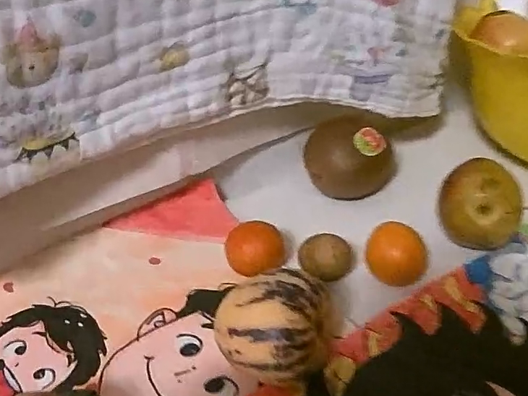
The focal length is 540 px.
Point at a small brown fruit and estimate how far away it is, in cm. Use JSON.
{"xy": [325, 256], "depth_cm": 29.1}
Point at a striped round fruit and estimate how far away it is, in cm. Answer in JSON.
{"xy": [273, 326], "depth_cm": 22.0}
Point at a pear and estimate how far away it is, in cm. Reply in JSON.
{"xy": [481, 201], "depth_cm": 27.8}
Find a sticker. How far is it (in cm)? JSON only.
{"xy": [369, 143], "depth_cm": 33.7}
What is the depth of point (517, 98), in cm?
32.5
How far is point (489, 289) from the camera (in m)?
0.281
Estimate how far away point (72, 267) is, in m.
0.320
